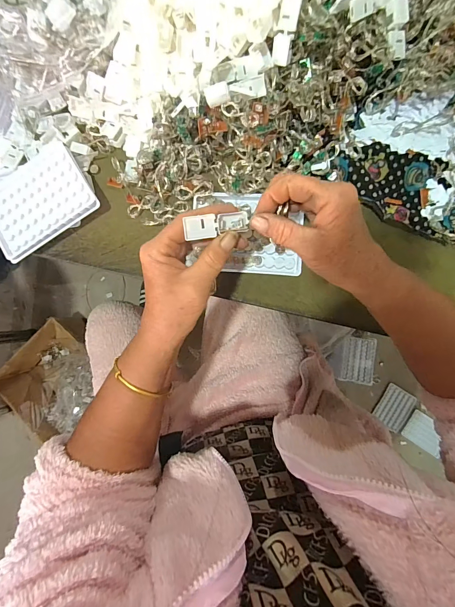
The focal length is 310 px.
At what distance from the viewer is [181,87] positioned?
1.123 ft

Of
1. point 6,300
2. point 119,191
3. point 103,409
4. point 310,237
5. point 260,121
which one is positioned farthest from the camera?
point 6,300

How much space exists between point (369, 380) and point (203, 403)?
1.922 ft

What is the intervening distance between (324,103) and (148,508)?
1.497 feet

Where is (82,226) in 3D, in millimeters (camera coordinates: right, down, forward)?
(-183, -98, 393)

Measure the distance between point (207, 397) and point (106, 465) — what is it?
19.6 cm

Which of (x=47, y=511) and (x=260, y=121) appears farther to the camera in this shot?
(x=260, y=121)

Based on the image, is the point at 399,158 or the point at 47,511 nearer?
the point at 47,511

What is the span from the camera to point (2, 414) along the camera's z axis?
1.152 metres

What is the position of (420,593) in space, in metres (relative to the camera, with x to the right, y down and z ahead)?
(0.103, 0.154, 0.174)

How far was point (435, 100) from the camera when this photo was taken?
354 millimetres

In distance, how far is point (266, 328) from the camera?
0.517 meters

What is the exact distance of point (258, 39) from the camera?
0.997ft

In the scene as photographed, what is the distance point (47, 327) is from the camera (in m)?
0.978

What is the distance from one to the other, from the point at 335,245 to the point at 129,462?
279mm

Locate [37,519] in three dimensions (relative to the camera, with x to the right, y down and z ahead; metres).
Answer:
(-0.161, 0.182, 0.272)

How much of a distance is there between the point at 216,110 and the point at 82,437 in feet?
1.210

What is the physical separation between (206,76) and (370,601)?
1.526 feet

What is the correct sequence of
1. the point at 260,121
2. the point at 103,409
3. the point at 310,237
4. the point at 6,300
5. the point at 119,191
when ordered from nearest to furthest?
1. the point at 310,237
2. the point at 103,409
3. the point at 260,121
4. the point at 119,191
5. the point at 6,300

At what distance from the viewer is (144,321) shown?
283 mm

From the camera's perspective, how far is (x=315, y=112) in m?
0.346

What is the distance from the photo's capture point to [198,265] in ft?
0.856

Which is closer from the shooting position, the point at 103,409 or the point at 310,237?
the point at 310,237
